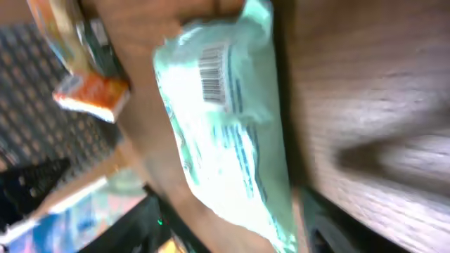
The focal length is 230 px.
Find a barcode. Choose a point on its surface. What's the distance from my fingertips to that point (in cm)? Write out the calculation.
Where the fingertips would meet: at (222, 209), depth ≈ 9.5 cm
Barcode: at (211, 59), depth ≈ 9.0 cm
Ahead = object depth − fingertip depth = 9.0 − 9.5 = -0.5 cm
Right of the fingertips ≈ -0.4 cm
Down from the fingertips ≈ -6.1 cm
Distance = √(ahead² + right² + down²) = √((-0.5)² + (-0.4)² + (-6.1)²) = 6.1 cm
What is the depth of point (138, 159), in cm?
62.1
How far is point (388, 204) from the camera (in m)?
0.088
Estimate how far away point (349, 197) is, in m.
0.103
